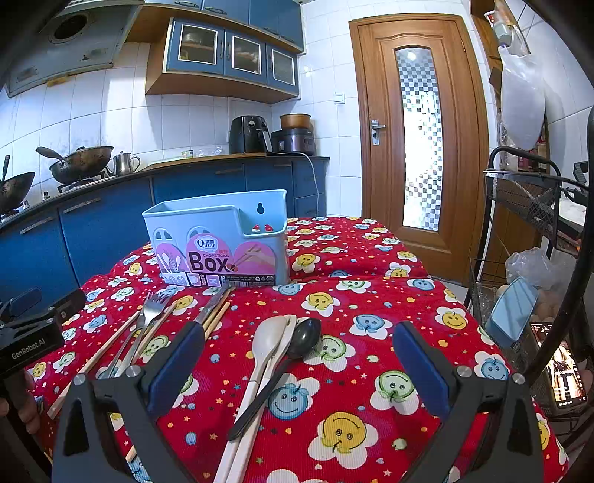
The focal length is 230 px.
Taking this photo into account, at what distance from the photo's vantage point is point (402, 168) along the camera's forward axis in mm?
1292

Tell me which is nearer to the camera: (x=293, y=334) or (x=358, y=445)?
(x=358, y=445)

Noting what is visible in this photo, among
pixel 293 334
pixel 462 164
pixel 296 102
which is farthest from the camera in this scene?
pixel 296 102

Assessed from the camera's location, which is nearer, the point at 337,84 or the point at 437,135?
the point at 437,135

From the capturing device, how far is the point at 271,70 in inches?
46.65

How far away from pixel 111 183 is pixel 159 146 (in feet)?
2.207

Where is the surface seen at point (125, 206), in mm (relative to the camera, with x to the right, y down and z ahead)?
(-610, -182, 621)

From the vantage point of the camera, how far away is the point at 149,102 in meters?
0.899

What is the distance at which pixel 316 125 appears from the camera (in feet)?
4.977

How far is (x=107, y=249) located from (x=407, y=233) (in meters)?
1.647

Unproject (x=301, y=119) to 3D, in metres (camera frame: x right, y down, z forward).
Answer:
(0.027, -0.969, 1.387)

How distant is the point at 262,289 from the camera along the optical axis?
0.886 feet

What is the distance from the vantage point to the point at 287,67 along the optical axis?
1292mm

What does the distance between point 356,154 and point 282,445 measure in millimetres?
1635

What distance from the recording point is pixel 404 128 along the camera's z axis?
1.179 m

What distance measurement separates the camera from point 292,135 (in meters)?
1.407

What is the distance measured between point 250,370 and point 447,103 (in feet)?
5.284

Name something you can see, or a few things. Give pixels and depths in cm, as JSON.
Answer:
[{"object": "black spoon", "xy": [303, 340], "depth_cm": 16.5}, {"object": "metal knife", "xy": [212, 304], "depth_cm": 23.8}, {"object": "white spoon", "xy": [268, 343], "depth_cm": 17.1}, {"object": "light blue utensil box", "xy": [219, 237], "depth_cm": 25.1}, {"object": "wooden door", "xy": [420, 133], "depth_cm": 113.6}]
